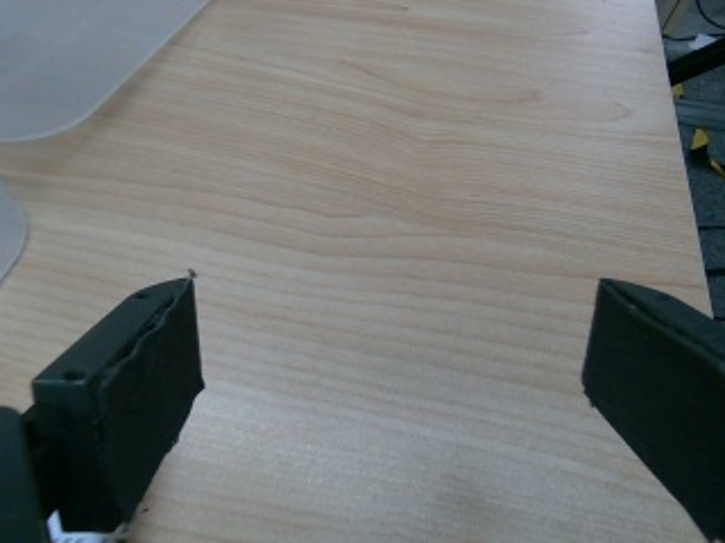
Q1. Depth estimate for pixel (114, 132), please.
(A) 68 mm (B) 100 mm (C) 220 mm (D) 148 mm
A1. C

Q2. Say the depth of pixel (168, 259).
(A) 183 mm (B) 83 mm
A2. A

Q3. Give me the difference in range between pixel (427, 23) and pixel (243, 516), the first being farther.
(A) 59 mm (B) 136 mm (C) 206 mm (D) 89 mm
A3. B

